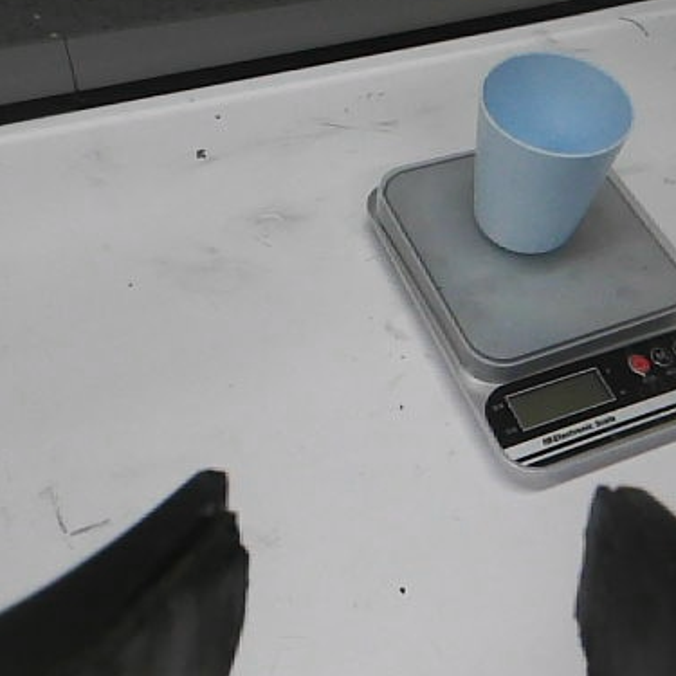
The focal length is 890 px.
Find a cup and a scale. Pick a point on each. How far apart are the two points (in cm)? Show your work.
Cup: at (552, 114), depth: about 45.8 cm
Scale: at (581, 348), depth: about 45.7 cm
Offset across the image: about 12.1 cm
Depth offset = 45.8 - 45.7 = 0.1 cm
Distance = sqrt(offset across the image^2 + depth offset^2) = sqrt(12.1^2 + 0.1^2) = 12.1 cm
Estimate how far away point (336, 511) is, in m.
0.420
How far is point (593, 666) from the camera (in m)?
0.111
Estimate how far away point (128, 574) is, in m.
0.082
